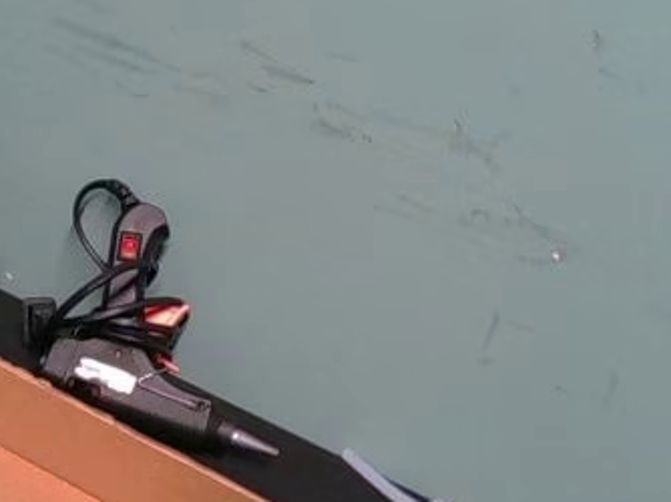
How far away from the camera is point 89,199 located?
421 millimetres

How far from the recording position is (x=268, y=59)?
1.258ft

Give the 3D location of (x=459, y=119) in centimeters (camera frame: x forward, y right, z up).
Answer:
(37.2, 5.5, 5.8)

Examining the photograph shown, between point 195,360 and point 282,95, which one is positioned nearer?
point 282,95

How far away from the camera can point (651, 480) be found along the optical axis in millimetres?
398

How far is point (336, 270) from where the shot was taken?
40.3 cm

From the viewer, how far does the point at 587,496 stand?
1.340 ft

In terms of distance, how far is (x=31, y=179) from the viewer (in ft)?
1.406

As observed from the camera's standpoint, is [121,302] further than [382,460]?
No

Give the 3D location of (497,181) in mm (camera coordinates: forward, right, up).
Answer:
(376, 73, 31)

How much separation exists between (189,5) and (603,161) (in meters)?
0.203

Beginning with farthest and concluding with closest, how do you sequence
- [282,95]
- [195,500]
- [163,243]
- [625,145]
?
[163,243]
[282,95]
[625,145]
[195,500]

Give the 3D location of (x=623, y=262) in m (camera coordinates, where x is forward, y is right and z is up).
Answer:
(0.373, 0.129, -0.006)

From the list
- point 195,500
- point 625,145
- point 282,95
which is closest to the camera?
point 195,500

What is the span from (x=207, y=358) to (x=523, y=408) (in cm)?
16.9

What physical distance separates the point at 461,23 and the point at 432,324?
14.1 cm

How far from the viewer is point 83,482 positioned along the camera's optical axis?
1.070 feet

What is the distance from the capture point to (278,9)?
37.7cm

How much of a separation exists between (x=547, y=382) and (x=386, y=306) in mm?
87

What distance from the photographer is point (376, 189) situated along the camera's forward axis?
15.28 inches

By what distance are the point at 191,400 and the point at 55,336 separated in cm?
7.4

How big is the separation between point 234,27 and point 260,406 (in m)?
0.200

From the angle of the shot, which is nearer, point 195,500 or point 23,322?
point 195,500
